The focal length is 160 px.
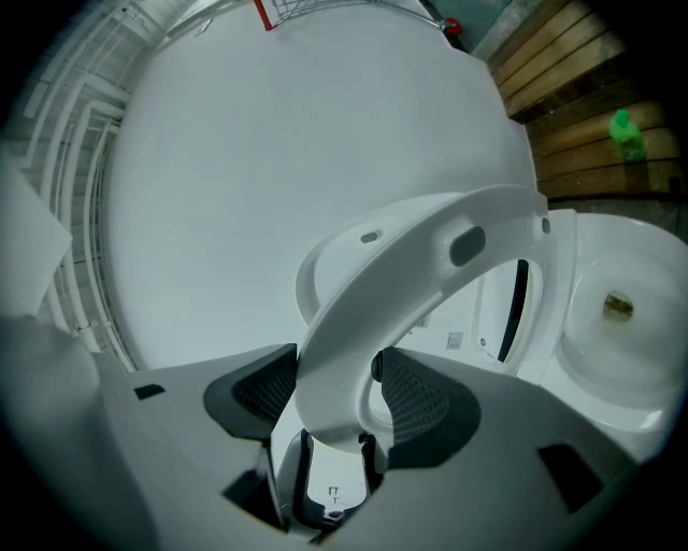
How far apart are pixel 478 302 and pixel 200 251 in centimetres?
79.7

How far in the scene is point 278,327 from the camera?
46.1 cm

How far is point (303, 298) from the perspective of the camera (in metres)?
0.41

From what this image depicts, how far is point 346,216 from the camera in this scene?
1.289 ft

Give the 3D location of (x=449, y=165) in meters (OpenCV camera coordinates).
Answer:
(0.306, -0.299, 0.357)

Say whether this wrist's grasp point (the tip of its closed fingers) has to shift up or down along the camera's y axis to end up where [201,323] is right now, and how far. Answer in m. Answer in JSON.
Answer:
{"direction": "down", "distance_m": 0.141}

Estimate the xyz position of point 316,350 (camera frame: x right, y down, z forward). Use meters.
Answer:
(-0.013, 0.043, 0.084)

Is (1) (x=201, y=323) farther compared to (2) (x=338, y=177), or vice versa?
(1) (x=201, y=323)

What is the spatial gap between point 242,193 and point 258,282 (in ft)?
0.85

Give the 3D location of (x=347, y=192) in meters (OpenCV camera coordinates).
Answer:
(0.018, -0.201, 0.387)

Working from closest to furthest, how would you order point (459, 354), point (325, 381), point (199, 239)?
point (325, 381) < point (459, 354) < point (199, 239)

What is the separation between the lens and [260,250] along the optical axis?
422 millimetres

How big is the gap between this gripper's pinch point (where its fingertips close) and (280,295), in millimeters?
374

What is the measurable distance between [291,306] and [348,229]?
262mm

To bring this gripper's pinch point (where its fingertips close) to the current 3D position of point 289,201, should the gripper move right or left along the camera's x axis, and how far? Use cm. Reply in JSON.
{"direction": "left", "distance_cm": 12.6}

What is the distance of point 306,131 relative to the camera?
354 millimetres

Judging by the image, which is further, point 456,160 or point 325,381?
point 456,160

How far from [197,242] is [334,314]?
0.59 m

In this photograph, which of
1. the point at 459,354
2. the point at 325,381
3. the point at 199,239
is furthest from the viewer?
the point at 199,239

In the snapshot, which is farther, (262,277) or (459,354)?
(262,277)

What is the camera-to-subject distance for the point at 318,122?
348 mm

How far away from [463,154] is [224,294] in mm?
852

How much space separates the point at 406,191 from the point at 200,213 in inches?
24.43

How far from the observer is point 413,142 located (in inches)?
13.89

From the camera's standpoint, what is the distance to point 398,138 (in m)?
0.35

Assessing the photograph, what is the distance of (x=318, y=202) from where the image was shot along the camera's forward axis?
0.39 metres

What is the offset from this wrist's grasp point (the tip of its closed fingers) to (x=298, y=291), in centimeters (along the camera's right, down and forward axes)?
(-10.2, -0.3, 30.1)
